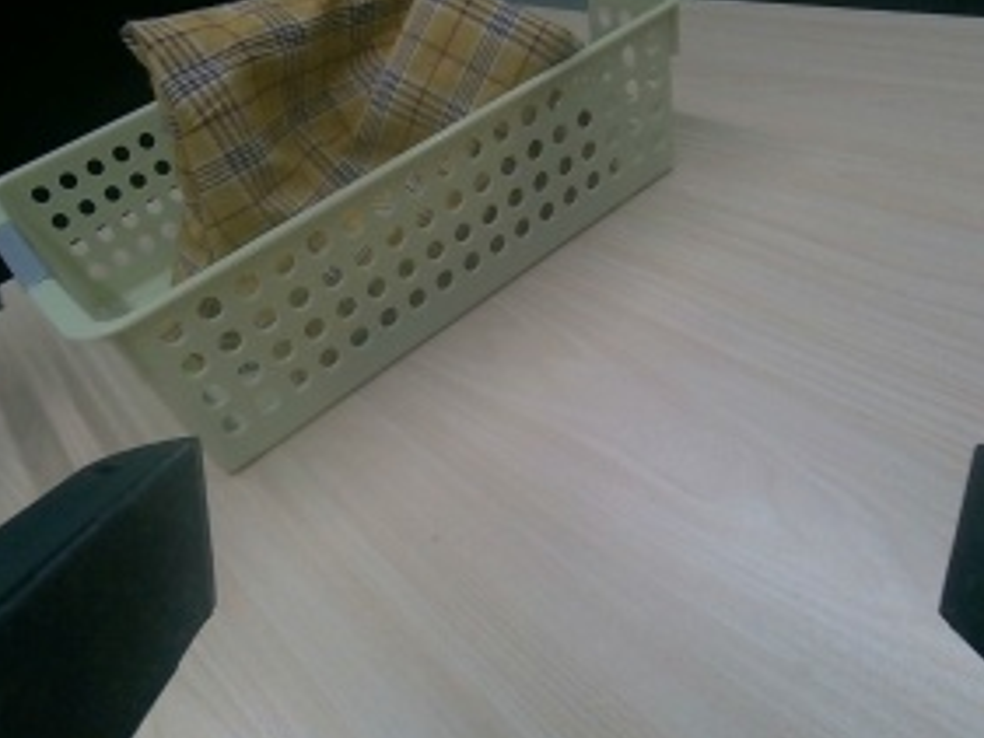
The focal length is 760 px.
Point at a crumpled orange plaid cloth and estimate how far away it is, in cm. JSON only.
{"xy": [299, 75], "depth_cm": 30.5}
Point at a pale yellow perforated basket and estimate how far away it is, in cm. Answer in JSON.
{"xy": [337, 250], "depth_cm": 28.5}
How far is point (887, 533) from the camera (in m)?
0.22
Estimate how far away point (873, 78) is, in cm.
41.4
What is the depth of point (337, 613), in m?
0.24
